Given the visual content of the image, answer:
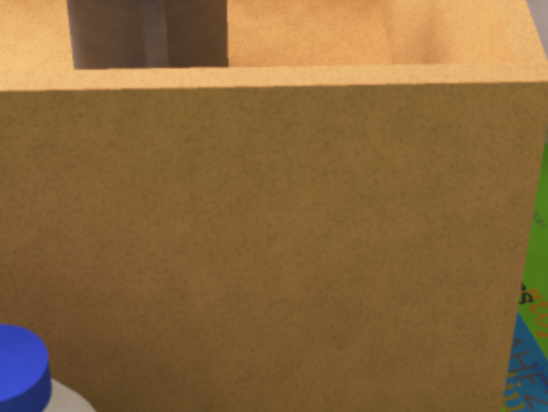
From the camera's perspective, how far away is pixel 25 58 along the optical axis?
28.02 inches

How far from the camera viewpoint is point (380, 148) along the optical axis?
0.419 metres

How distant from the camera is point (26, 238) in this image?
1.432 feet

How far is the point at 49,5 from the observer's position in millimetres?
752

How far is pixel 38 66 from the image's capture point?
70.6 cm

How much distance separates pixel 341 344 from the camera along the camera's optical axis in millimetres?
474

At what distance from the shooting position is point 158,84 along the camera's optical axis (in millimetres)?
403

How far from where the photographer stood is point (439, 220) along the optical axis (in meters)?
0.440

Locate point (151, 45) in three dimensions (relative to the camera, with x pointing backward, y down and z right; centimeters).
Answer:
(-59.1, -7.0, -5.3)

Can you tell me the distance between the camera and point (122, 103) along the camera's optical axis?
0.404m

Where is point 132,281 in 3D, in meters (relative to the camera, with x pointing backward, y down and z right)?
(-0.450, 0.025, -0.047)
